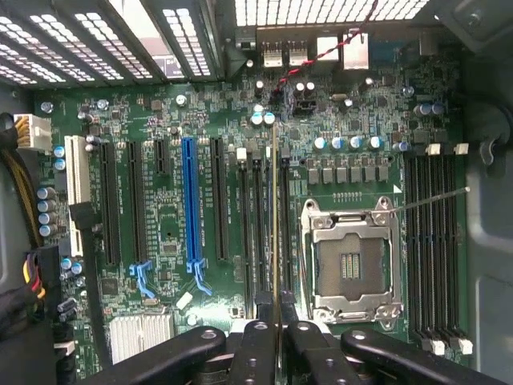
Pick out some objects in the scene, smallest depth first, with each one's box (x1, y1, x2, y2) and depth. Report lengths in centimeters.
1. black cable: [10, 150, 43, 247]; 21.0 cm
2. white power connector: [14, 114, 52, 152]; 21.6 cm
3. black cable: [81, 229, 112, 369]; 22.8 cm
4. green motherboard: [35, 52, 467, 378]; 22.9 cm
5. silver heatsink: [109, 314, 174, 364]; 23.2 cm
6. black cable: [0, 150, 40, 249]; 23.2 cm
7. white power connector: [54, 341, 75, 356]; 23.4 cm

